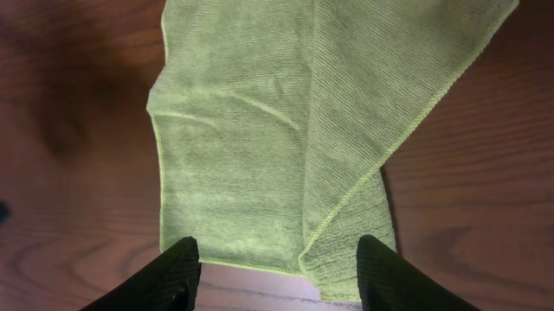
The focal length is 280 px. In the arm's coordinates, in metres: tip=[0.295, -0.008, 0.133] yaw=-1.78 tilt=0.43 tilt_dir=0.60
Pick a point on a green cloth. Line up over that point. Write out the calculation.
Green cloth: pixel (303, 81)
Going straight down, the gripper lands at: (328, 178)
Offset right in the picture ≈ -0.024 m
Offset up in the picture ≈ 0.076 m
Picture right, in the arm's axes = (cos(yaw), sin(yaw)) = (cos(-1.78), sin(-1.78)) = (-0.208, -0.978)
Picture up, in the arm's axes = (-sin(yaw), cos(yaw)) = (0.978, -0.208)
Move = offset right × picture right + offset up × picture up = -0.024 × (-0.208, -0.978) + 0.076 × (0.978, -0.208) = (0.079, 0.008) m
Target = tip + move = (0.295, -0.008) + (0.079, 0.008) = (0.374, 0.000) m
Distance to move = √(0.079² + 0.008²) = 0.079 m
Lined up before moving (within 0.02 m)? 0.079 ≥ 0.02, so no
